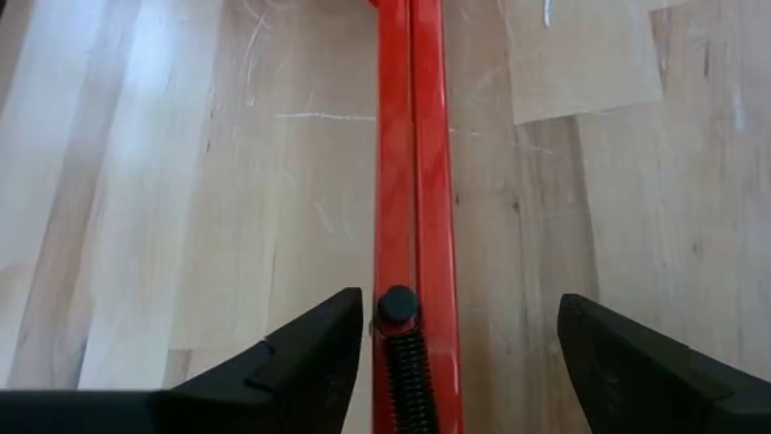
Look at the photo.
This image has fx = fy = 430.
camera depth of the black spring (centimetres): 9
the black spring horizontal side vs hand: left
